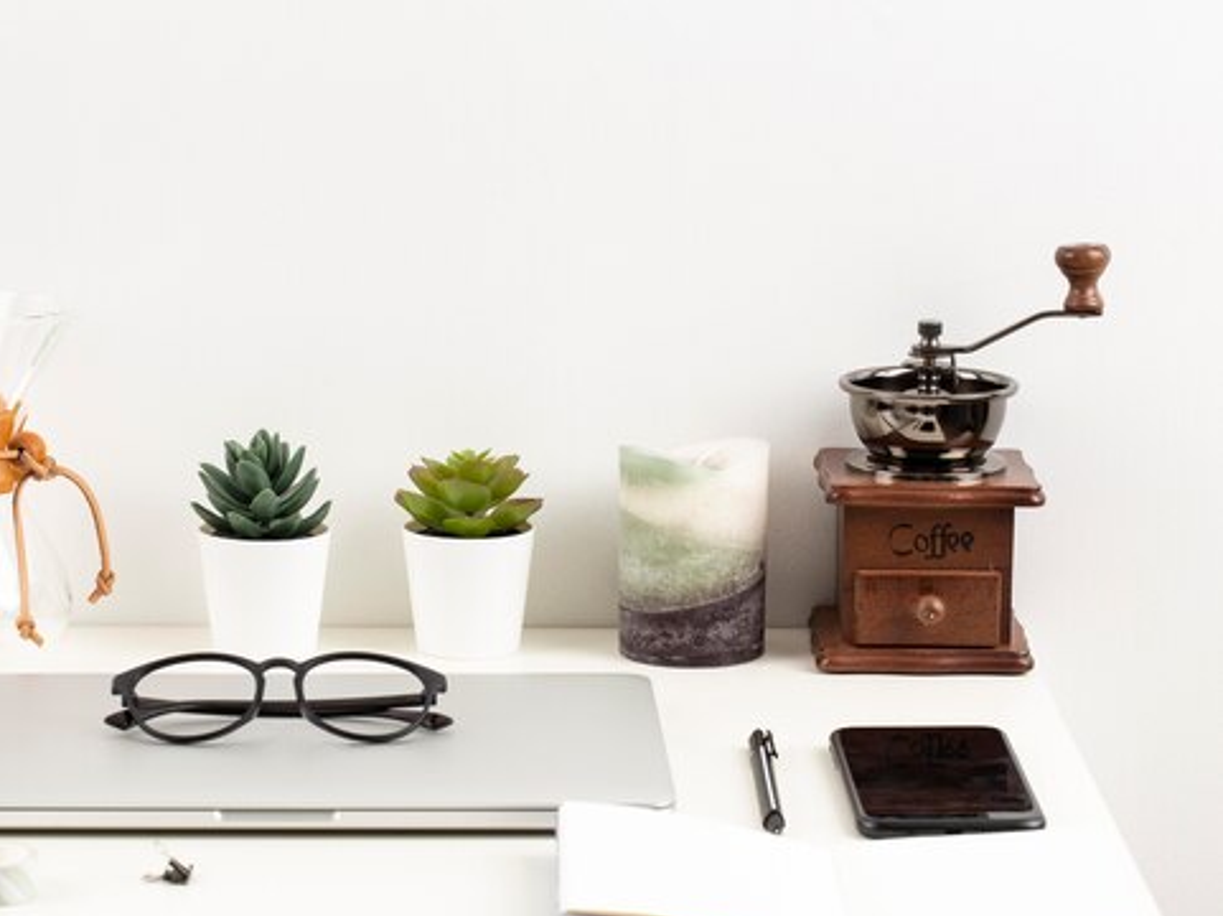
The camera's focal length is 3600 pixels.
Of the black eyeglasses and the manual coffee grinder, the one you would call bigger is the manual coffee grinder.
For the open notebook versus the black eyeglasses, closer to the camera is the open notebook.
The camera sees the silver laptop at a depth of 149 cm.
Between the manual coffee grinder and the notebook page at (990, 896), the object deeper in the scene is the manual coffee grinder.
